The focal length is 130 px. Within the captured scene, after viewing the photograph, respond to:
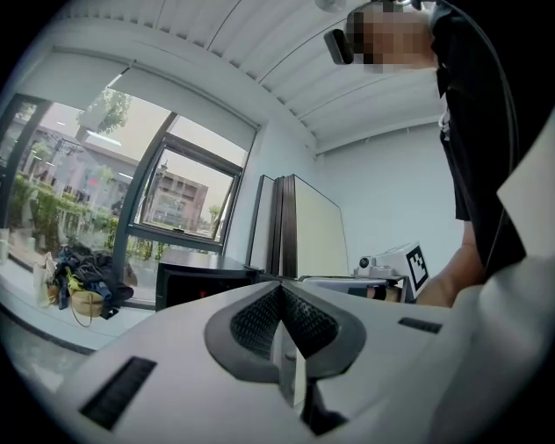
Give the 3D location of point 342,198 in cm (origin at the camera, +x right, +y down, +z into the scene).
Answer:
(81.2, -29.3, 155.7)

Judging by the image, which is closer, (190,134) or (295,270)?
(295,270)

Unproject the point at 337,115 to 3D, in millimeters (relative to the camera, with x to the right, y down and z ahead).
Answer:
(758, -1355, 1317)

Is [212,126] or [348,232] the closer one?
[212,126]

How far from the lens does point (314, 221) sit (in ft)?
3.484

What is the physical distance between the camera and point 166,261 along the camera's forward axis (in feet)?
1.098

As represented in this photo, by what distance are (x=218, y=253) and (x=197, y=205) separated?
0.493m

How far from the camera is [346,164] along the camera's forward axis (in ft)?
5.238

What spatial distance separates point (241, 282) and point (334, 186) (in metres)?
1.642

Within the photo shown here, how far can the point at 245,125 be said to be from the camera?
52.45 inches

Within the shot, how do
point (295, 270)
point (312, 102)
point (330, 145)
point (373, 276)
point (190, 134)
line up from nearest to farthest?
point (373, 276)
point (295, 270)
point (190, 134)
point (312, 102)
point (330, 145)

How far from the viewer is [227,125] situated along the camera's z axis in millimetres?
1189

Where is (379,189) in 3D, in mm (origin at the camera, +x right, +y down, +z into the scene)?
(1139, -365, 1236)

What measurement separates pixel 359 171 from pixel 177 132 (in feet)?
6.707

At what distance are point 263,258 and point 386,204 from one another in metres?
1.358

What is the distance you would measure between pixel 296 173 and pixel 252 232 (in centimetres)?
92.4

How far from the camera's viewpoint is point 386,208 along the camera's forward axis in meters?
1.152

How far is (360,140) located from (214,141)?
1856 mm

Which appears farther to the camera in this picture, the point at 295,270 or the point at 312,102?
the point at 312,102

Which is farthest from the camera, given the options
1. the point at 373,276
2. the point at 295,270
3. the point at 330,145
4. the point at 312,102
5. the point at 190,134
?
the point at 330,145

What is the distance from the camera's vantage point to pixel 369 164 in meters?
1.366

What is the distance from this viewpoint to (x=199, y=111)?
0.975 m

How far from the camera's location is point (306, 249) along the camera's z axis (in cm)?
91.0
